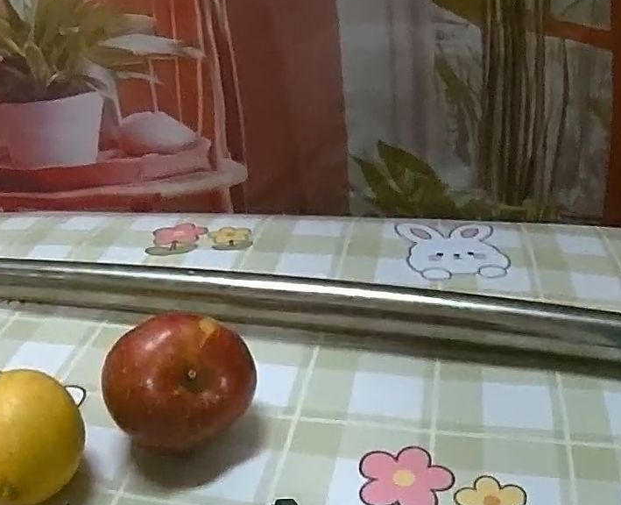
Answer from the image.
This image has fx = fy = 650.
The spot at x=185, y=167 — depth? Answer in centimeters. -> roughly 71.4 centimeters
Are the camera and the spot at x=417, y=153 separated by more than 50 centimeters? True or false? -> true
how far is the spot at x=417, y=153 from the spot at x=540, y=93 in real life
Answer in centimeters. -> roughly 14.9 centimeters
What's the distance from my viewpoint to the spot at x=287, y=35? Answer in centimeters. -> roughly 63.8 centimeters
